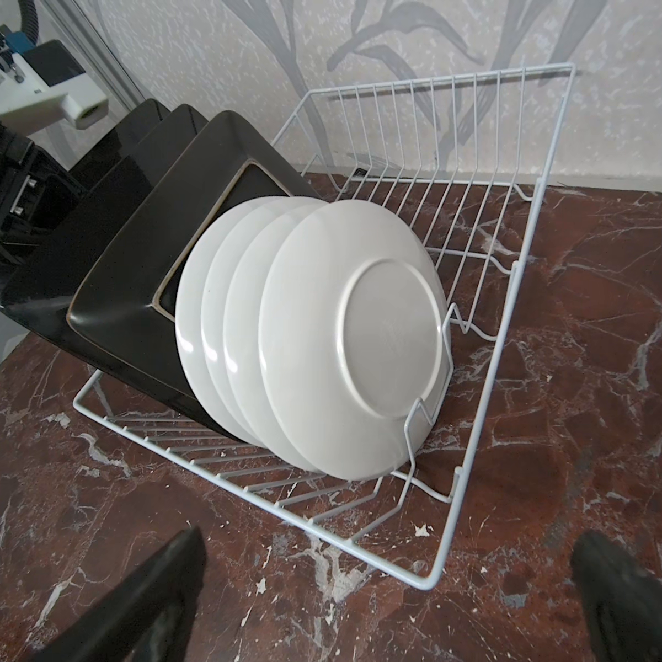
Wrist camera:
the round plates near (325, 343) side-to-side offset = left: 3.4 centimetres
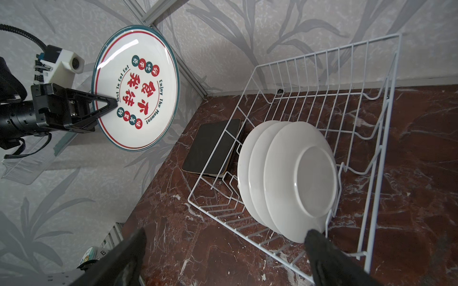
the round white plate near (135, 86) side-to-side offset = left: 15.9 centimetres
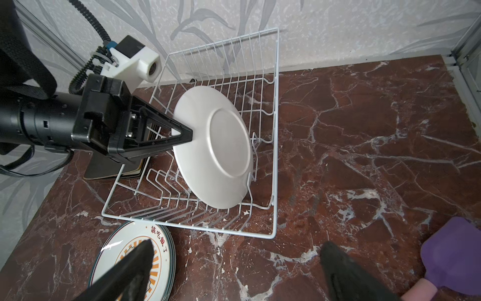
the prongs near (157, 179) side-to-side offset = left: 21.0 centimetres
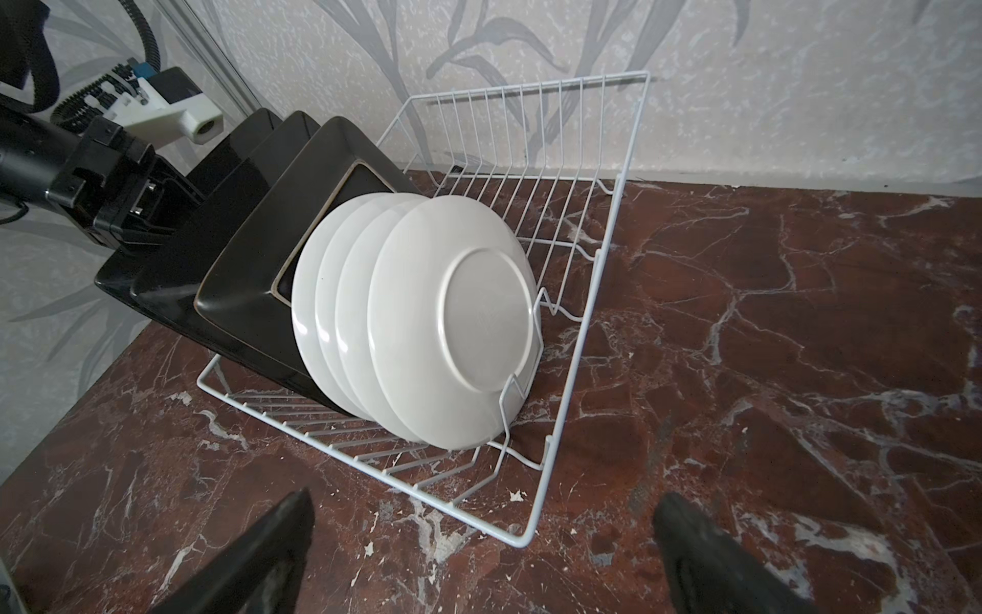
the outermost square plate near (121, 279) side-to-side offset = left: 27.2 centimetres
